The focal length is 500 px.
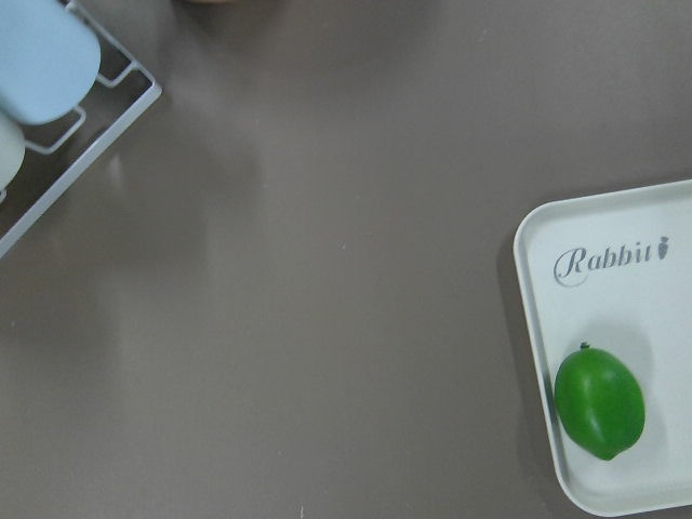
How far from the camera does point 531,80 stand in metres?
0.40

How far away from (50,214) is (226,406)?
0.21m

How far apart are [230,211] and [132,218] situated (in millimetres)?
79

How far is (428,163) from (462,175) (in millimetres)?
27

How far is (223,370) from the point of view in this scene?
0.38 metres

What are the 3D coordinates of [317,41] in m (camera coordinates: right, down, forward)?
(-0.024, -0.179, 0.408)

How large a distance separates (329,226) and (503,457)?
0.21m

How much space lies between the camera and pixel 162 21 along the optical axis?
1.369 ft

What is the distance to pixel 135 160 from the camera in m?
0.40

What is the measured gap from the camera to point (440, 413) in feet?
1.21

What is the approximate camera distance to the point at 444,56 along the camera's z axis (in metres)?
0.40

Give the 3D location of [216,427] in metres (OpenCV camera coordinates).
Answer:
(-0.097, 0.123, 0.375)

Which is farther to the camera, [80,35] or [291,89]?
[291,89]

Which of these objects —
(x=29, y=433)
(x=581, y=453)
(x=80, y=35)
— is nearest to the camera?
(x=80, y=35)

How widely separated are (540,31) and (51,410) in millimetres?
482

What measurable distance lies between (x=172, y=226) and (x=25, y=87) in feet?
0.44

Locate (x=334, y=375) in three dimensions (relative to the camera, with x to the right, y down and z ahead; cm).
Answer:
(-0.9, 8.5, 37.5)

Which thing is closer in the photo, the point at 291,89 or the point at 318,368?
the point at 318,368

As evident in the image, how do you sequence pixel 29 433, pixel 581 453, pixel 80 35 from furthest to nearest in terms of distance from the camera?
pixel 29 433, pixel 581 453, pixel 80 35

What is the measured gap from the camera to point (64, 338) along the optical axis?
389mm

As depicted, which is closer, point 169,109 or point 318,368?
point 318,368

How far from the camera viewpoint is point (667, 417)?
0.36m

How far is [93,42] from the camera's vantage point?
325 mm
